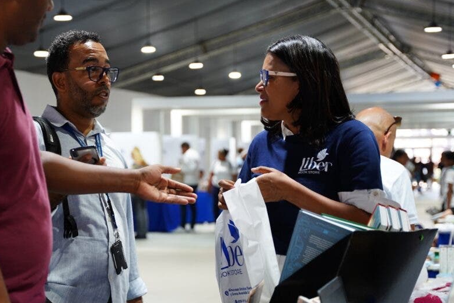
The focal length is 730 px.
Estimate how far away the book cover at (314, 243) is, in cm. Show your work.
Edges: (280, 281), (360, 227)
True span: about 18.0 cm
Span in the image = sqrt((360 - 280)^2 + (281 - 227)^2) = 97 px
Distance = focal length * true span / span in the image = 730 * 18.0 / 97 = 135.5 cm
